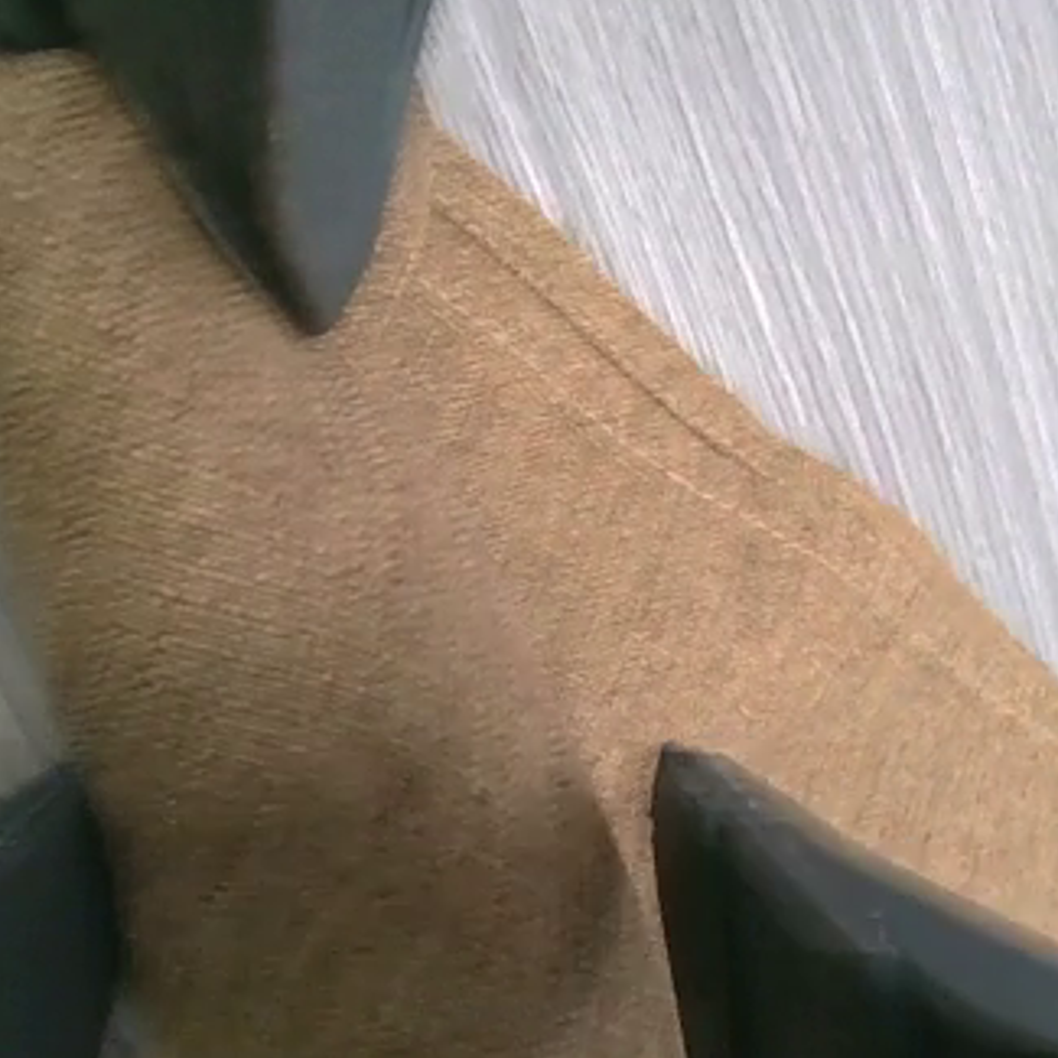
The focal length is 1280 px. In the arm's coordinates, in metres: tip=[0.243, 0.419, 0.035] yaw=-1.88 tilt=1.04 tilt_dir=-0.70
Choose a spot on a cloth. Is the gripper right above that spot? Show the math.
Cloth: pixel (385, 587)
Going straight down, the gripper lands at: (391, 787)
Offset right in the image ~ -0.008 m
Offset up in the image ~ 0.022 m
Image right, in the arm's axes = (cos(yaw), sin(yaw)) = (cos(-1.88), sin(-1.88)) = (-0.304, -0.953)
Image up, in the arm's axes = (-sin(yaw), cos(yaw)) = (0.953, -0.304)
Move = offset right * image right + offset up * image up = -0.008 * (-0.304, -0.953) + 0.022 * (0.953, -0.304) = (0.023, 0.001) m
Goal = tip + move = (0.243, 0.419) + (0.023, 0.001) = (0.266, 0.420) m
Length of the move = sqrt(0.023**2 + 0.001**2) = 0.023 m
Lined up (within 0.02 m)? 0.023 >= 0.02, so no
